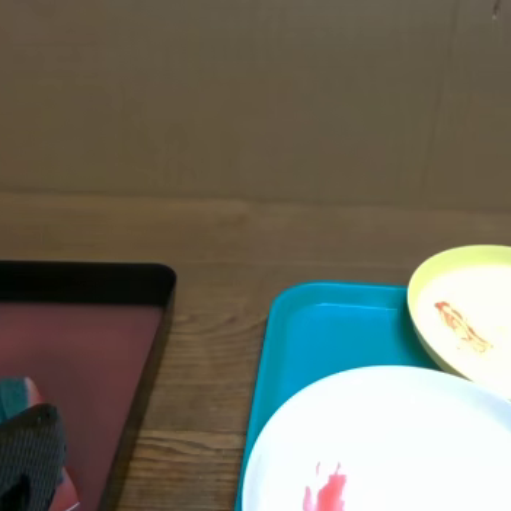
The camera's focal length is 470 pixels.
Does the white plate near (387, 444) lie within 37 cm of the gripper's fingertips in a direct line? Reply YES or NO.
YES

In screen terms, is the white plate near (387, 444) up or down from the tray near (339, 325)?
down

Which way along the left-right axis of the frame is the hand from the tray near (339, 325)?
left

